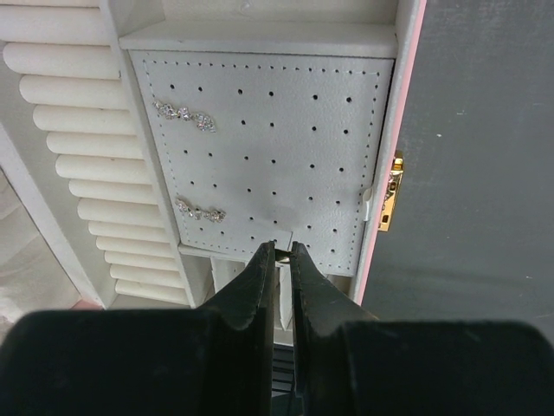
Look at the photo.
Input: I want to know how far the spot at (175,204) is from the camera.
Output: 0.17 metres, roughly.
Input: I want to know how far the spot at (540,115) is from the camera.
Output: 0.18 metres, roughly.
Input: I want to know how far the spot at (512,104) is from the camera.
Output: 0.18 metres, roughly.
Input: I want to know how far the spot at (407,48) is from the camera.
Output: 0.10 metres, roughly.
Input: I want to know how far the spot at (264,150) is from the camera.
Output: 0.14 metres, roughly.
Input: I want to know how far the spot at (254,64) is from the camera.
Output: 0.12 metres, roughly.
